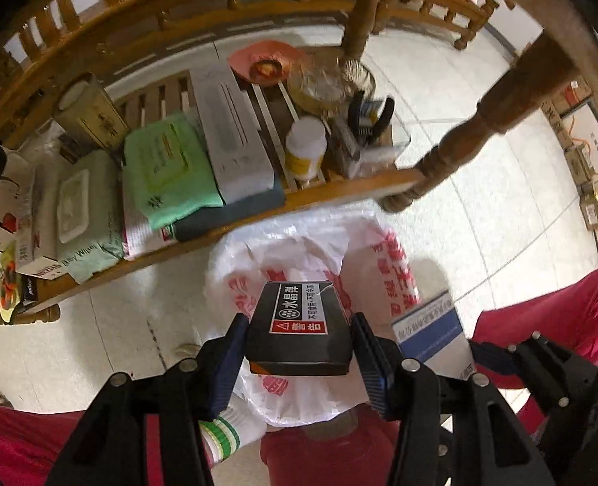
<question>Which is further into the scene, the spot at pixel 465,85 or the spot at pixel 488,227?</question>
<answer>The spot at pixel 465,85</answer>
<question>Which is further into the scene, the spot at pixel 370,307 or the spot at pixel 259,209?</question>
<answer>The spot at pixel 370,307</answer>
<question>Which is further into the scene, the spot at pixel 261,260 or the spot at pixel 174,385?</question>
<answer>The spot at pixel 261,260</answer>
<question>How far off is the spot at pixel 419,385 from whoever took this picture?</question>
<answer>Roughly 5.9 cm</answer>
